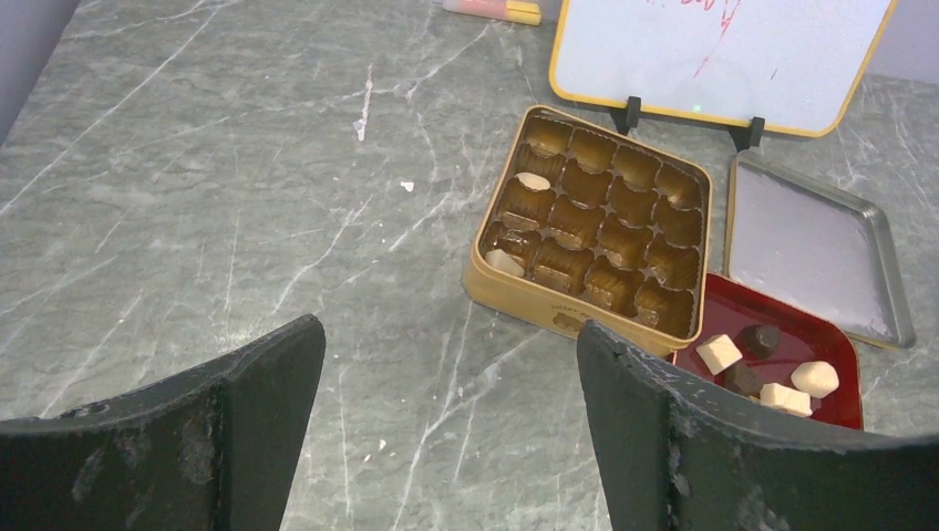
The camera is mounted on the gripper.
> Assuming x increases rightward, does the red tray at x=738, y=306 have a larger x-coordinate than the image's centre pixel?
Options: no | yes
yes
> If you were aiming the camera, would you swing it right or left to put the red tray at x=738, y=306 dead centre?
Options: left | right
right
